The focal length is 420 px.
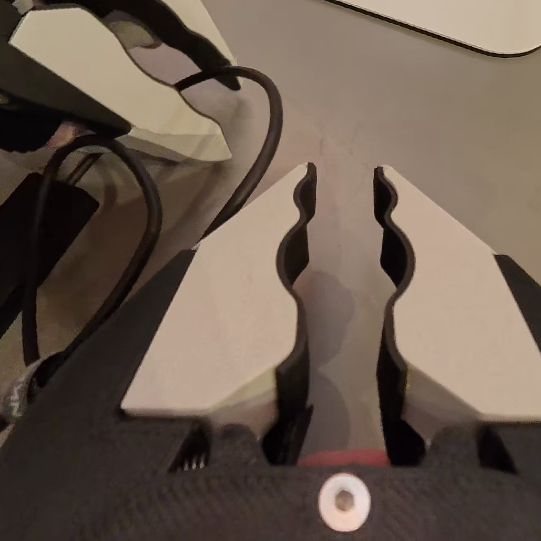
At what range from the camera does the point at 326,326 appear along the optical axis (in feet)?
0.55

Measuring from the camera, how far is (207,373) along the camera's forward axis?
0.244 feet

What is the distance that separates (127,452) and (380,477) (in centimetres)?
3.5

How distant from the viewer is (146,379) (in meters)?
0.07

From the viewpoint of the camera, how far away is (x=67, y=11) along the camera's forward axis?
0.447 ft

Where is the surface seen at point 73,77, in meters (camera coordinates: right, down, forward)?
(-0.059, -0.061, 0.137)

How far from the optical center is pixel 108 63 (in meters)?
0.15

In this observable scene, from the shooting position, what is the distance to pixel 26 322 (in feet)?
0.60

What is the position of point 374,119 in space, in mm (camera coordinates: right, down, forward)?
(54, -77, 199)

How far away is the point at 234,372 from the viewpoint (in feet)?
0.24

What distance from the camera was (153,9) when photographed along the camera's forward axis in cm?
16.6

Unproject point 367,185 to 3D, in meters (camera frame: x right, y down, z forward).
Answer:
(0.046, -0.040, 0.187)

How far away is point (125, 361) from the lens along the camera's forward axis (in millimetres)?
78
